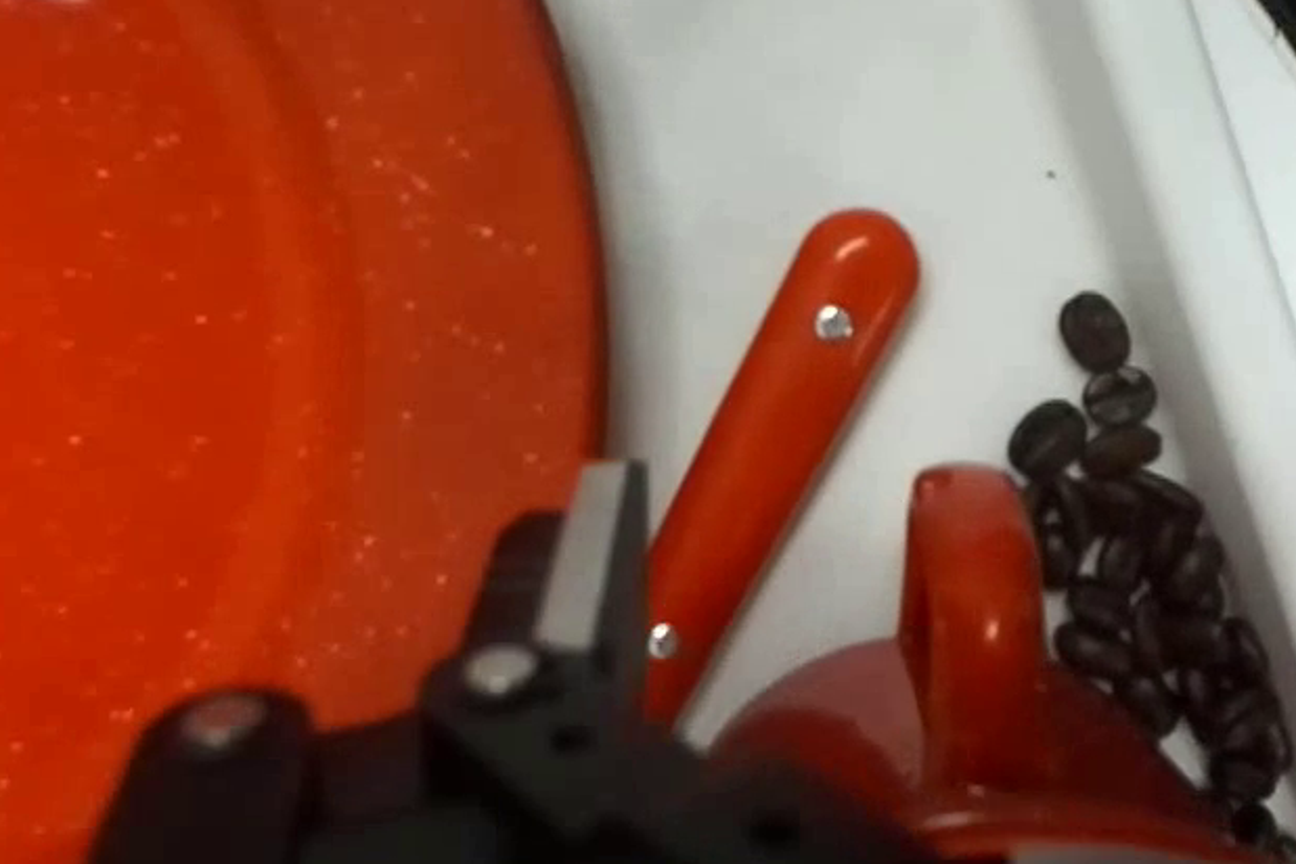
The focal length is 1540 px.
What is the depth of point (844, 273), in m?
0.21
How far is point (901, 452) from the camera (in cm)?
22.4
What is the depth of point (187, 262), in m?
0.22
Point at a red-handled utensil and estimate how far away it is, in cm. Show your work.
Location: (777, 457)
Edge pixels: (707, 434), (813, 488)
Apparent size = √((813 - 707)² + (488 - 434)²) = 119 px
Actual size ≈ 1.7 cm
Depth = focal length × actual size / apparent size = 1540 × 1.7 / 119 = 22.0 cm
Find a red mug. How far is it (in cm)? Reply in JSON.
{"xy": [976, 720], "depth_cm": 15.1}
